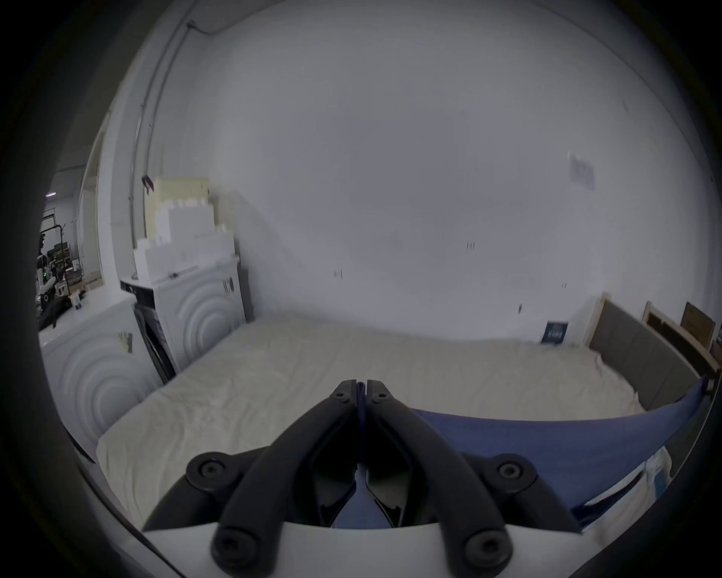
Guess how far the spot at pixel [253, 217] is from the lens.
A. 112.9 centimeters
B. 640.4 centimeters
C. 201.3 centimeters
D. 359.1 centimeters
A.
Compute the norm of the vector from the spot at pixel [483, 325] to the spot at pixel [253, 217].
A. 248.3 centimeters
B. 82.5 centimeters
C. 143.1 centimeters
C.
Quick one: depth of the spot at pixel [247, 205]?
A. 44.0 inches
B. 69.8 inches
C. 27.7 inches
A.
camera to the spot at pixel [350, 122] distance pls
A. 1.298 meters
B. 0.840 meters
B.
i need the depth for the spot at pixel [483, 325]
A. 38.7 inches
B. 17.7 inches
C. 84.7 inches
A.
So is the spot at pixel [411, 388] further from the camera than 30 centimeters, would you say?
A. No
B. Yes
B.
